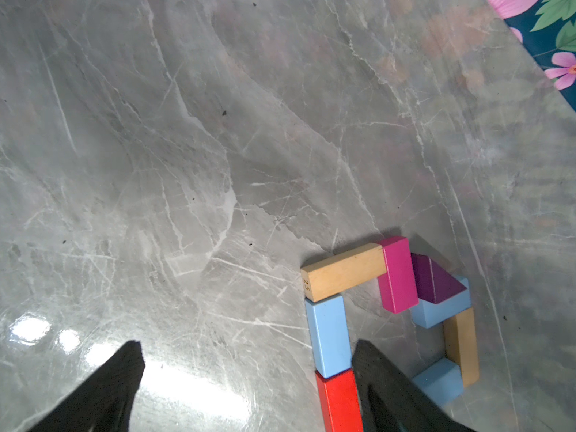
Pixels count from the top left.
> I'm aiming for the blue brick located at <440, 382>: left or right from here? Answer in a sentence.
To line up with the blue brick located at <440, 382>, the gripper must shift right.
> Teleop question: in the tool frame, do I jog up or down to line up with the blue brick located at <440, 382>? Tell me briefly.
Move the gripper down.
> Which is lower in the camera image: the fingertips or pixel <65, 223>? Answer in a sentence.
In the camera image, the fingertips appear lower than pixel <65, 223>.
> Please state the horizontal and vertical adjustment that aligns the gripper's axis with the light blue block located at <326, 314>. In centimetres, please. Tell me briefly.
The gripper should go 6.0 cm right and 7.3 cm down.
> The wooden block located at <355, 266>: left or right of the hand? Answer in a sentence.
For alignment with the wooden block located at <355, 266>, the direction of travel is right.
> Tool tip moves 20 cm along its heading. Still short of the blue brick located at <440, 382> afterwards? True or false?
false
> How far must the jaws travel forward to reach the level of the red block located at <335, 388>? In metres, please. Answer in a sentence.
Measured along the approach axis, the fingertips are short of the red block located at <335, 388> by 0.060 m.
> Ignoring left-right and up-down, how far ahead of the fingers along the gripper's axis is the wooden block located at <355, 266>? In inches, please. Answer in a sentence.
The along-axis distance from the fingertips to the wooden block located at <355, 266> works out to 4.2 in.
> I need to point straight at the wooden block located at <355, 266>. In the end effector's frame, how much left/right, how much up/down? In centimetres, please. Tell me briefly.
You'd move 8.7 cm right and 4.5 cm down.
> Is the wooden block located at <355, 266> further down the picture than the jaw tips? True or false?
False.
